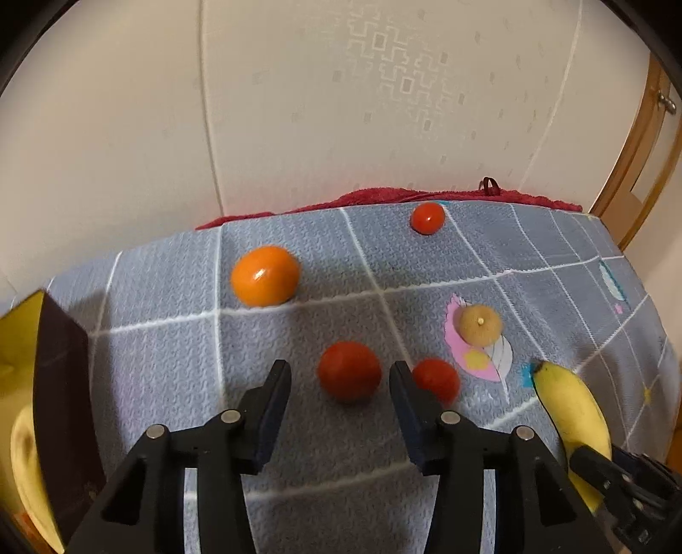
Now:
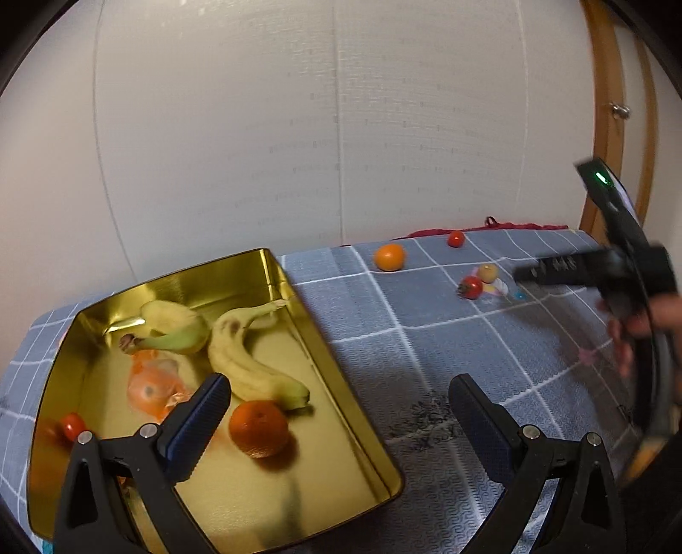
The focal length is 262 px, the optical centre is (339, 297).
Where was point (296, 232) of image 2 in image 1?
[144, 205]
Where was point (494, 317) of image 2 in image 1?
hidden
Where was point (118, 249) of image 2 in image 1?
out of view
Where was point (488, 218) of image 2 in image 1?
[487, 180]
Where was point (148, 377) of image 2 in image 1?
out of view
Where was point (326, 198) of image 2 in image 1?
[180, 142]
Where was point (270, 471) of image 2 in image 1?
out of view
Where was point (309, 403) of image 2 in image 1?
out of view
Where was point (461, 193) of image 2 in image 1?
[450, 134]
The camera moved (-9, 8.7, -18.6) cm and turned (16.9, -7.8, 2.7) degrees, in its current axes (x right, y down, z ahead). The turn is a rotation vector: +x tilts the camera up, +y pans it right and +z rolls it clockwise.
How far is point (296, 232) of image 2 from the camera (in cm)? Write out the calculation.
Same point in image 1: (144, 205)
Lens distortion: too large to triangulate
Depth by eye ≈ 41.1 cm
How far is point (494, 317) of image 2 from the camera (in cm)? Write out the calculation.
Same point in image 1: hidden, so can't triangulate
Depth by eye ≈ 25.8 cm
